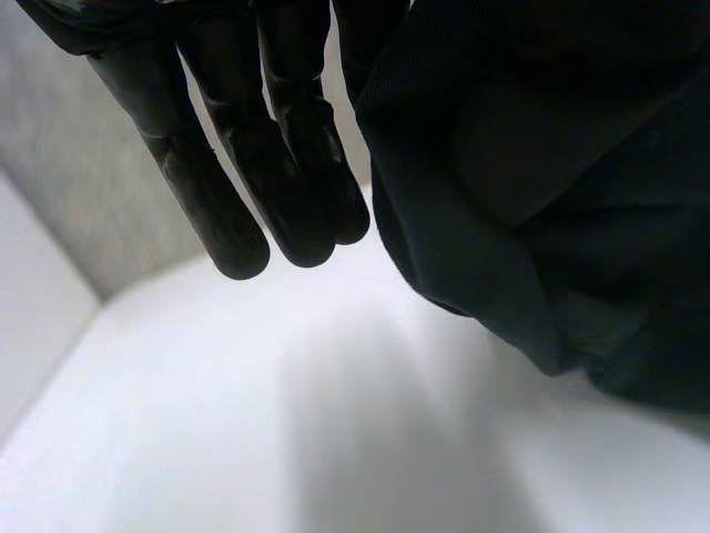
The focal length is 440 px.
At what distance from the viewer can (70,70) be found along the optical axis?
1.834 ft

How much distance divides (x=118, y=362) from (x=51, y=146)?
32.8 cm

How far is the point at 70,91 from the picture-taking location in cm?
56.8

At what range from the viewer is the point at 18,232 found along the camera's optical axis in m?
0.567

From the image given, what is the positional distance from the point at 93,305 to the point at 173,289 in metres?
0.142

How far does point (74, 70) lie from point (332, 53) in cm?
33.7

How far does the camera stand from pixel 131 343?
0.517 m

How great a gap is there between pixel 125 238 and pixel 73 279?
0.092m

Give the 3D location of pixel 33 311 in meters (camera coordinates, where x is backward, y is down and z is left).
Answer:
(-0.534, 0.051, 0.399)

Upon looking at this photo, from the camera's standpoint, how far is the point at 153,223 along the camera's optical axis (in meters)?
0.656

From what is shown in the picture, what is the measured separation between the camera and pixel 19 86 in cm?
55.7

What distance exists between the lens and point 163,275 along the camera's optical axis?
0.672 meters

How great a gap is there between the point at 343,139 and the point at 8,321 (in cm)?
48.3

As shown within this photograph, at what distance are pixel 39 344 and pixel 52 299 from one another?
80 mm

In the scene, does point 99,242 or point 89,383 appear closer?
point 89,383

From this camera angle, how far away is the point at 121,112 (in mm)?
589

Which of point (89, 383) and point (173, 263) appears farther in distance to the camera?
point (173, 263)

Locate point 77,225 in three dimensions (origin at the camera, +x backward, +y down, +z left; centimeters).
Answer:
(-63.8, -6.5, 41.2)

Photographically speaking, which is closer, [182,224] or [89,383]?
[89,383]

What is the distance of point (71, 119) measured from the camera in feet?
1.908

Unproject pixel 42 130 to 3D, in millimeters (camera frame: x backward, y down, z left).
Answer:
(-581, -188, 422)
